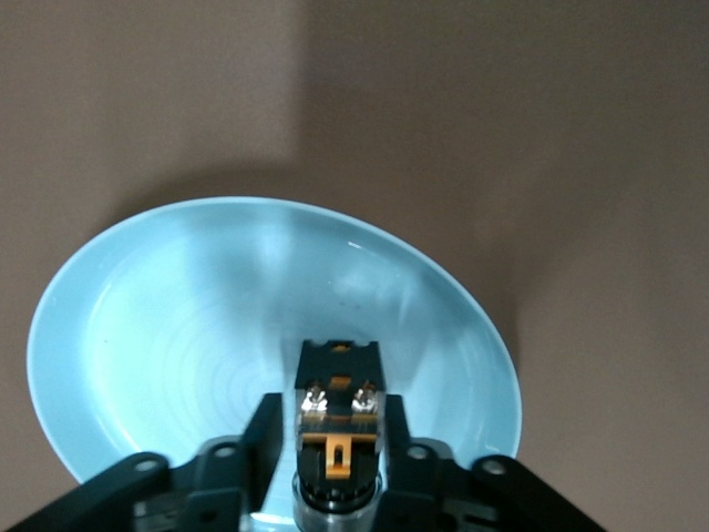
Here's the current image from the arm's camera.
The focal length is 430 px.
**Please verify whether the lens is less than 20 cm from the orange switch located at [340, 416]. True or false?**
True.

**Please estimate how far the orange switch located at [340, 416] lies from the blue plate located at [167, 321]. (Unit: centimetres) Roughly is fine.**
8 cm.

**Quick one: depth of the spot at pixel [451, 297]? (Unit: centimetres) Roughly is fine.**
14 cm.

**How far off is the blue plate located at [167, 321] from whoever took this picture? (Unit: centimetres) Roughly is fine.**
16 cm.

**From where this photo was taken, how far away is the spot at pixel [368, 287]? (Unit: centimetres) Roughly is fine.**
15 cm.

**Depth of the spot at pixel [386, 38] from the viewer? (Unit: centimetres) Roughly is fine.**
12 cm.

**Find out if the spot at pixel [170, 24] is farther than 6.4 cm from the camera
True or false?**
True.

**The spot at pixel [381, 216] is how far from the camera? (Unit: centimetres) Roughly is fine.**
14 cm.

